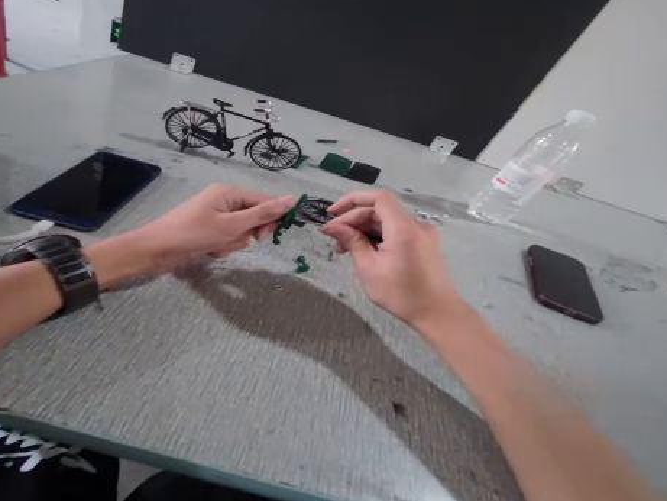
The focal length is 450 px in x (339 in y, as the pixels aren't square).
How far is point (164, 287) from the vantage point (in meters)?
0.35

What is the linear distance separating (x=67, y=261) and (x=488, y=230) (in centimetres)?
54.7

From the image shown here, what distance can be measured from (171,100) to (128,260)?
530mm

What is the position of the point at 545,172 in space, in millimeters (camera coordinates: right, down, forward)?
(293, -147, 627)

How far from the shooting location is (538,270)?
0.58 meters

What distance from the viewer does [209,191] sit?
0.34 m

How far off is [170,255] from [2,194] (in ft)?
0.65

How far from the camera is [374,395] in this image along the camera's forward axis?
0.34 metres

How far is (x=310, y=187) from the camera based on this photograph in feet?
1.89

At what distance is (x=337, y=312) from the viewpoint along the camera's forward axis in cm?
39.6

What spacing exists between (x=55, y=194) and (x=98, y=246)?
15.7 cm

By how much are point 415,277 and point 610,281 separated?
460 mm

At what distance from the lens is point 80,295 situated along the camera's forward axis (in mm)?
286

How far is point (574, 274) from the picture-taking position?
591mm

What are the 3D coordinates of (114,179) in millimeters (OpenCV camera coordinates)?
(-224, -96, 438)

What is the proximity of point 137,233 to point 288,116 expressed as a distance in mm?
544

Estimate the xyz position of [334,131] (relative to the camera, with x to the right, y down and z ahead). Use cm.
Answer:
(0.2, -28.6, 78.6)

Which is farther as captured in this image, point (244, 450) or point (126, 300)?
point (126, 300)

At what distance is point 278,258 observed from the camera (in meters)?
0.43

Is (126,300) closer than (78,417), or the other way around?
(78,417)
